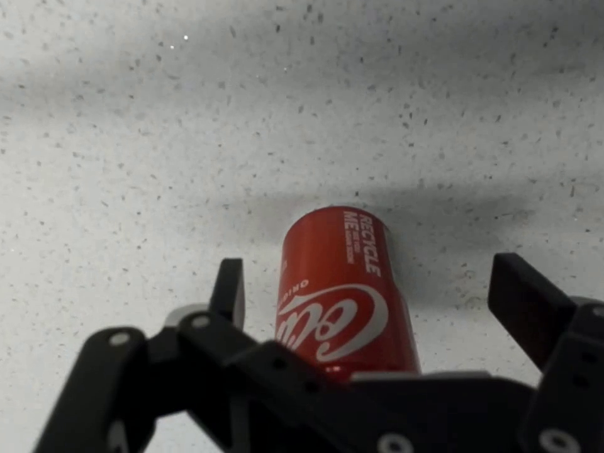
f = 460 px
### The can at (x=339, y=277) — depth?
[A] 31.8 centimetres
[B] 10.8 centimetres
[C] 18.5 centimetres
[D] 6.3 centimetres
[C] 18.5 centimetres

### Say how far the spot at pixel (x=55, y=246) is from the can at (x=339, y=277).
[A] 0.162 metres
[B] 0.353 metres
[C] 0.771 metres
[A] 0.162 metres

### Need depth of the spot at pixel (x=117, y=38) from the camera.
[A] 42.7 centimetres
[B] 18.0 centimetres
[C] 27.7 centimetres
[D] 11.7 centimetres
[B] 18.0 centimetres

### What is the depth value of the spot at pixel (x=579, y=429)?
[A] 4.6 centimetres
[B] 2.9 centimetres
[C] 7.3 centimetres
[C] 7.3 centimetres

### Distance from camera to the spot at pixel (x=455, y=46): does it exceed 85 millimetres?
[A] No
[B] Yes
[B] Yes

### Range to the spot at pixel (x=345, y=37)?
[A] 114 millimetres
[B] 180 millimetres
[B] 180 millimetres

